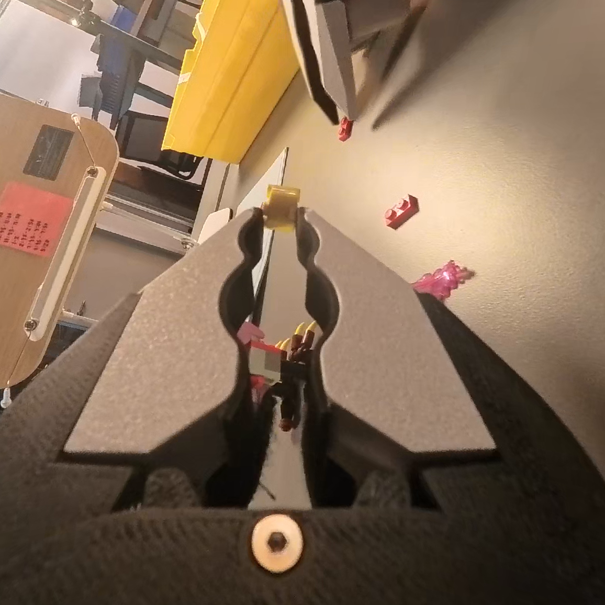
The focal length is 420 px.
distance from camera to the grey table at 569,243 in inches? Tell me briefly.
Around 4.8 inches.
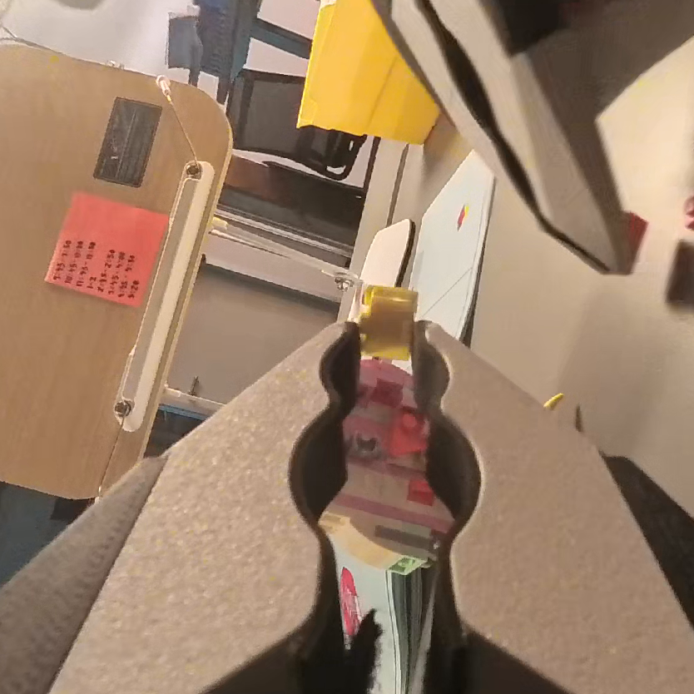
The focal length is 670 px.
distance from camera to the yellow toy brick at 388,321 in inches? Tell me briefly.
Around 5.6 inches.
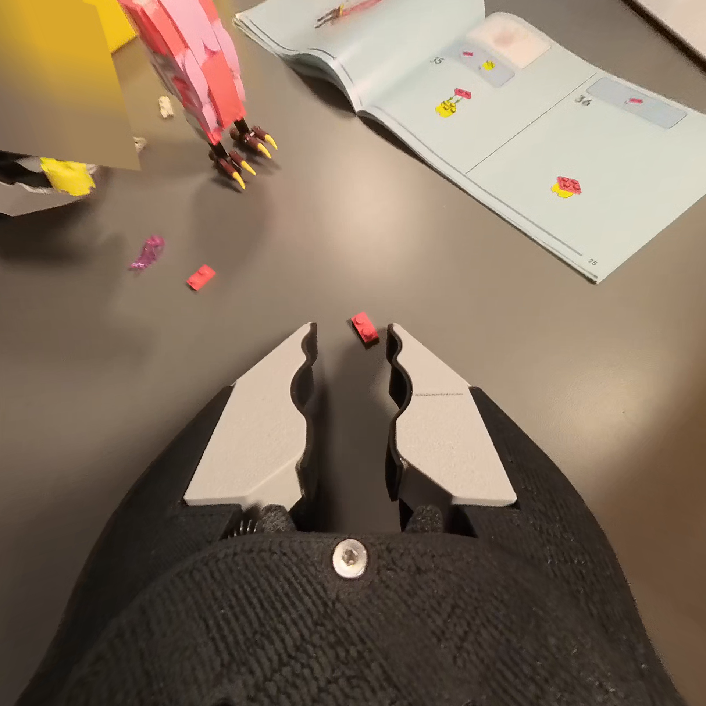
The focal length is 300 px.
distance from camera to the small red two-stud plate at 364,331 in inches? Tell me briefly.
Around 6.1 inches.
